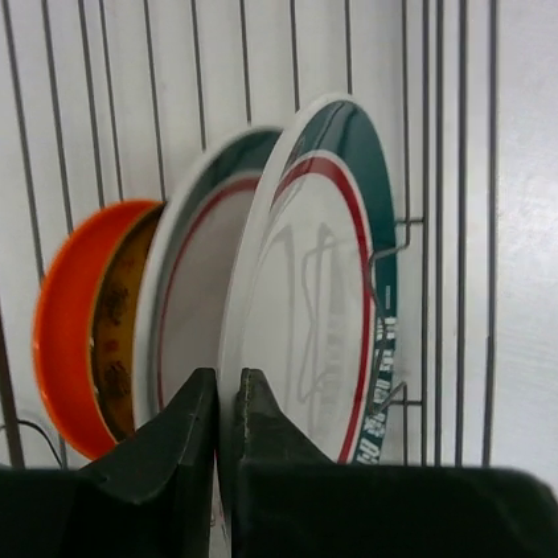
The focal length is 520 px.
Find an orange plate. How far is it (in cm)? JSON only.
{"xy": [64, 344], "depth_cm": 23.9}
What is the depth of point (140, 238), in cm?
23.2
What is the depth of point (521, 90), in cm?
28.4
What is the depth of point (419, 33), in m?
0.292
